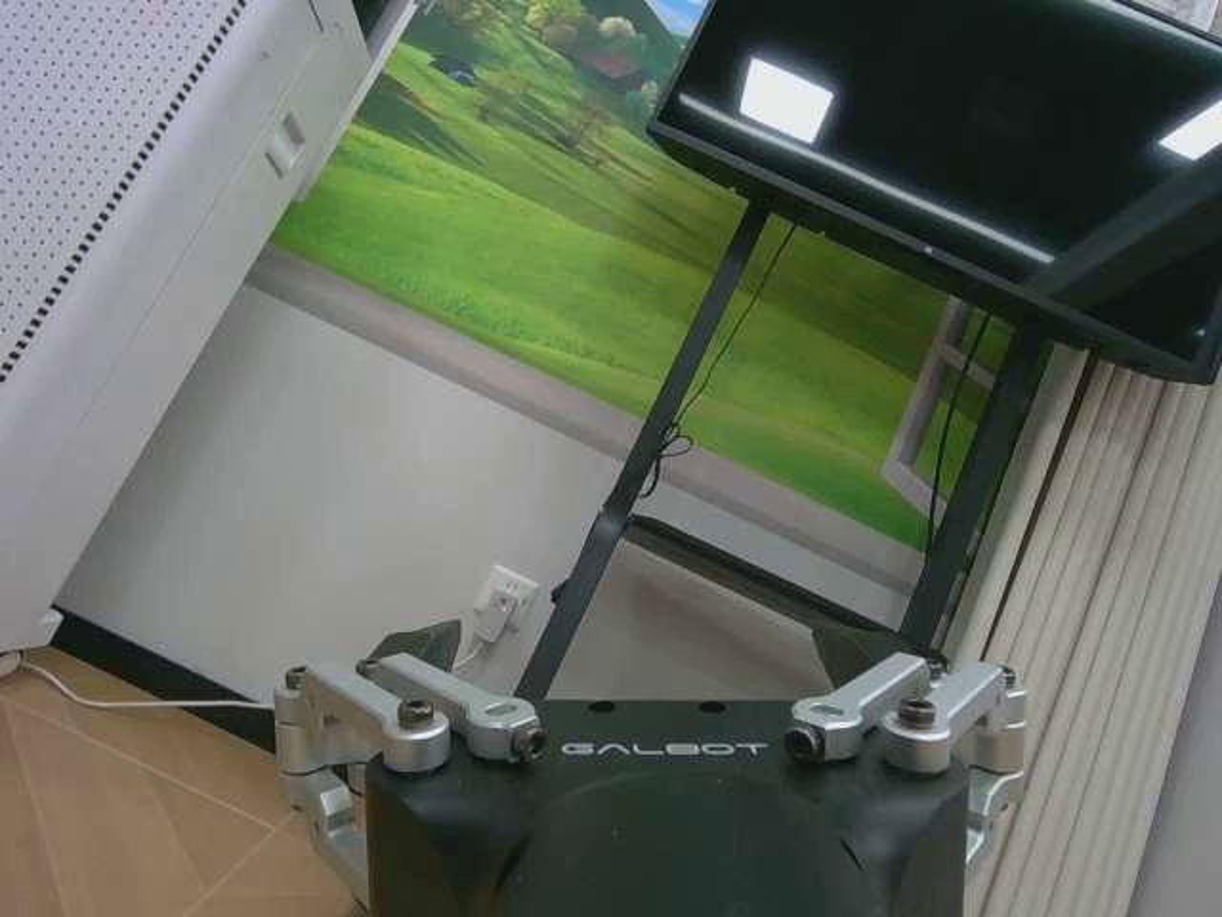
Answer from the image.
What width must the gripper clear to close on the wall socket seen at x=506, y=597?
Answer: Approximately 0.084 metres.
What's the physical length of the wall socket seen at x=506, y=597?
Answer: I'd put the wall socket seen at x=506, y=597 at 0.123 metres.
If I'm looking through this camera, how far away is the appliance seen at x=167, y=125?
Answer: The appliance seen at x=167, y=125 sits about 0.849 metres away.
